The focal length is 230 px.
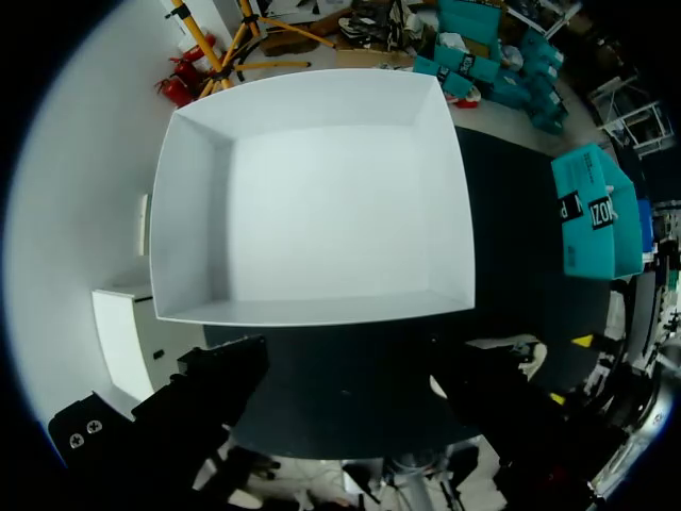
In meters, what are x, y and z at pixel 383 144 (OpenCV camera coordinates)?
(0.062, -0.199, 0.341)

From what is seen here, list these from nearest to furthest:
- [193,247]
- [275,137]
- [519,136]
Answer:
[193,247], [275,137], [519,136]

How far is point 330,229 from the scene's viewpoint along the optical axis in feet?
1.125

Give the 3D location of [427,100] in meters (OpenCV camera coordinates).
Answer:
(0.117, -0.234, 0.250)

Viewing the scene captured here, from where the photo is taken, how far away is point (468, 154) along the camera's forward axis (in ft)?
1.133

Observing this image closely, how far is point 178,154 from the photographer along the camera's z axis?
0.777ft

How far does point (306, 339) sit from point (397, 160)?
33.0 centimetres

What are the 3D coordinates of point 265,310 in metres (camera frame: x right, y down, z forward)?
(-0.105, 0.063, 0.274)

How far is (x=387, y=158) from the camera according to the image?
1.120 ft

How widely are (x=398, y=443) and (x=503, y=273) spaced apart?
406mm

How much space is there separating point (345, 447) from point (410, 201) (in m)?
0.494

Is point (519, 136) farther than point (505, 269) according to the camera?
Yes

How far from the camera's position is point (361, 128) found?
1.116 ft

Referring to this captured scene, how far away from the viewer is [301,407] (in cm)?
34.8

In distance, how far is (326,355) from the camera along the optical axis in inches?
13.65

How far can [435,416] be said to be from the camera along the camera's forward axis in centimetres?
35.0

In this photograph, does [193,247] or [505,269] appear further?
[505,269]

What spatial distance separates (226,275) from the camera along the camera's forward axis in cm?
34.3

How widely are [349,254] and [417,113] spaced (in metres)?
0.261

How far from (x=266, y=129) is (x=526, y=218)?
526 millimetres

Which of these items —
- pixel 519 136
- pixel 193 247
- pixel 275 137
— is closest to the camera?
pixel 193 247

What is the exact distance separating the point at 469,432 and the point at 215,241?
0.674 metres

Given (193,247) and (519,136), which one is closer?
(193,247)
